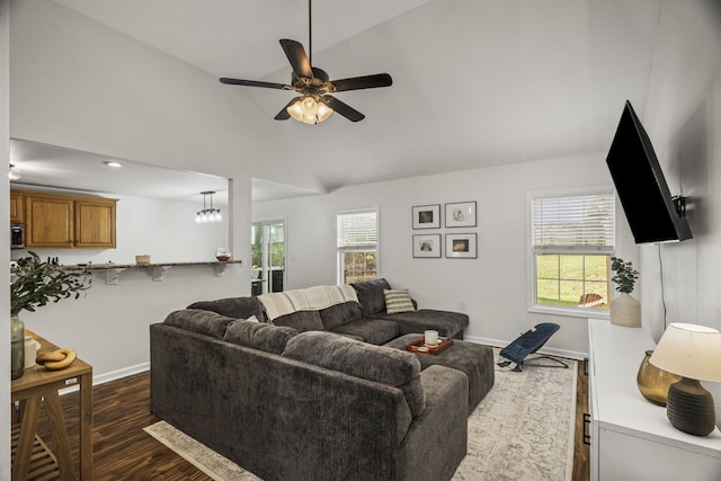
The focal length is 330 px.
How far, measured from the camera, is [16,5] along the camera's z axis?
2719mm

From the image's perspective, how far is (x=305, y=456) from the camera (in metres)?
1.68

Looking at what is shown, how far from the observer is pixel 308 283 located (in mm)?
6410

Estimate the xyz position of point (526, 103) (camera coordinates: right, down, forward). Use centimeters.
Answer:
(175, -145, 351)

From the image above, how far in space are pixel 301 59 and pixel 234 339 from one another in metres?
1.88

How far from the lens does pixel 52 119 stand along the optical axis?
2.87m

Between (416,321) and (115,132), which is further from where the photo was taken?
(416,321)

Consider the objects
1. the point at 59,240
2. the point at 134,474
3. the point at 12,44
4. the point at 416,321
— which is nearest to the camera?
the point at 134,474

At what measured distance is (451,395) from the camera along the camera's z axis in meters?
1.84

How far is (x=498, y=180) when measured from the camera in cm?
454

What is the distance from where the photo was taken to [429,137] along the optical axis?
435 cm

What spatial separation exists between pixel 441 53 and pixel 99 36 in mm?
3250

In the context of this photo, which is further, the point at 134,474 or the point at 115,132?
the point at 115,132

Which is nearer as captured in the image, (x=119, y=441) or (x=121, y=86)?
(x=119, y=441)

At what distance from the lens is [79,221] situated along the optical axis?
5352mm

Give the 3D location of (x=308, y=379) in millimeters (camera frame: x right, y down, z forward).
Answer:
(-261, 691, 1657)

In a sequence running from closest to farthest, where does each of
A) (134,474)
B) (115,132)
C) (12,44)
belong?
(134,474) < (12,44) < (115,132)

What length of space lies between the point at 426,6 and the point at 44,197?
19.3 feet

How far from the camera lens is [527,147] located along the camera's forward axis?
4090 mm

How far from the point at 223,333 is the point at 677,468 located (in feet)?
7.50

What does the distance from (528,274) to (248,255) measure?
374cm

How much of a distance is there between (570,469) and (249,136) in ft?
15.5

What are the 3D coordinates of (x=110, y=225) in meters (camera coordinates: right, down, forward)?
(-4.32, -0.25, 5.76)
